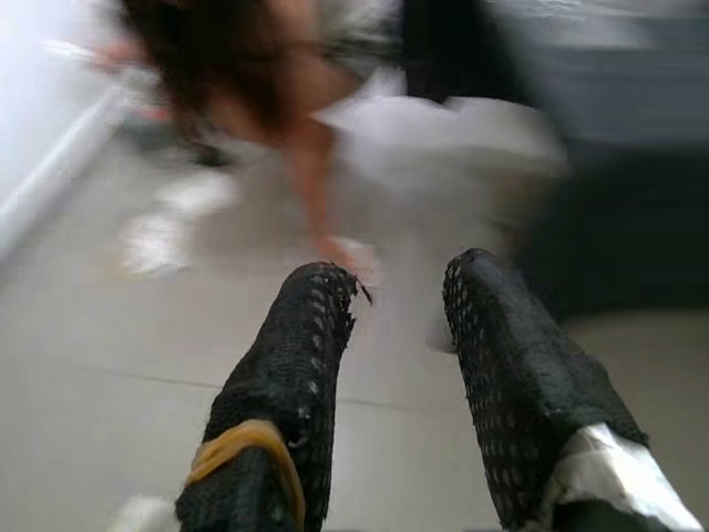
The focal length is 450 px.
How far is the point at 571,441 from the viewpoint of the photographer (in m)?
0.065

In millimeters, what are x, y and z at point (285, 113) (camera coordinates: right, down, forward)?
(-152, -329, 997)

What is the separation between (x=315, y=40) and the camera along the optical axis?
0.926 meters

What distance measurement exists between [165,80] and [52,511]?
899 mm

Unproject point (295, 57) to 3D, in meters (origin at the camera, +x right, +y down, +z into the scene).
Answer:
(-0.120, -0.423, 0.926)

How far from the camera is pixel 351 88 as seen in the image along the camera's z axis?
40.06 inches

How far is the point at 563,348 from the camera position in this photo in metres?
0.062

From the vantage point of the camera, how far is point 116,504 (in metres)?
0.874

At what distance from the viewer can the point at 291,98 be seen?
3.195 feet

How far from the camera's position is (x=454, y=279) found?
0.297ft

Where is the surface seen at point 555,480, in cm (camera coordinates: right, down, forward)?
(3.0, 3.3, 6.7)

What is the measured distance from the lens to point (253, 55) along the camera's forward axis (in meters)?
0.919

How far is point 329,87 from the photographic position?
3.219 feet
